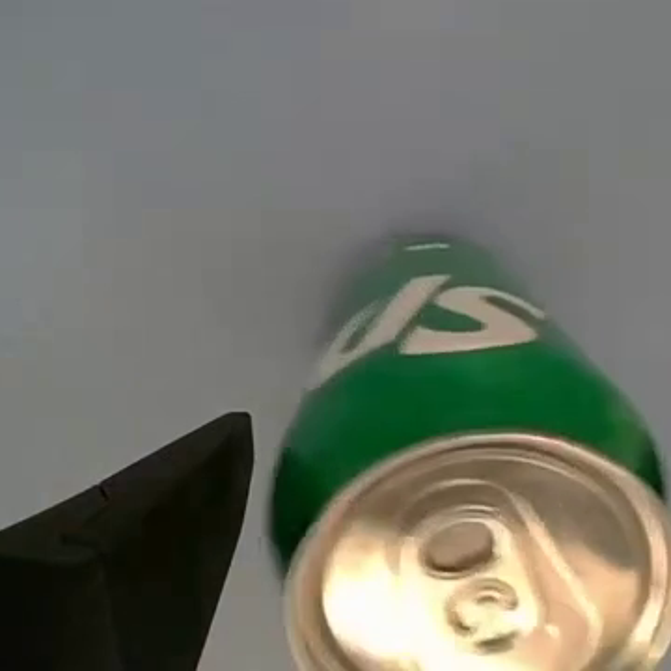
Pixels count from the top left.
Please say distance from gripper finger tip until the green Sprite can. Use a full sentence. The green Sprite can is located 36 mm from the end effector's fingertips.
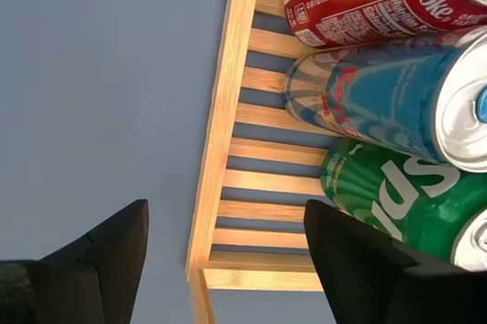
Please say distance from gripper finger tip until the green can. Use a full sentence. The green can is located 114 mm from the end effector's fingertips.
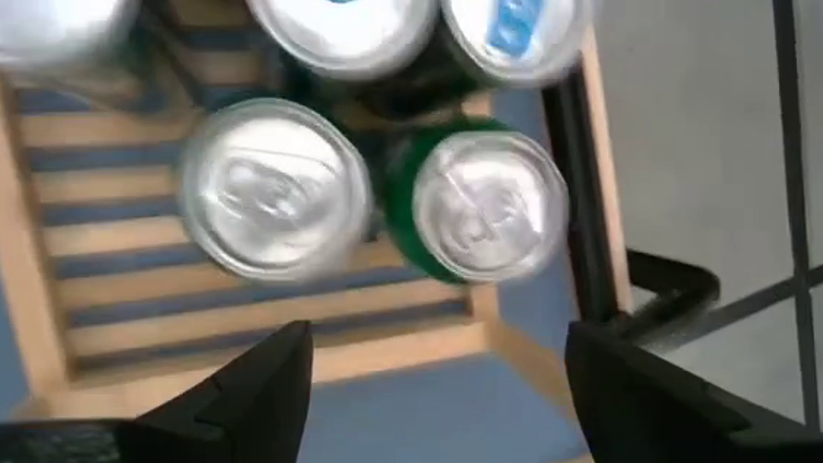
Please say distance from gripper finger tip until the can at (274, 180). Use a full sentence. The can at (274, 180) is located 80 mm from the end effector's fingertips.
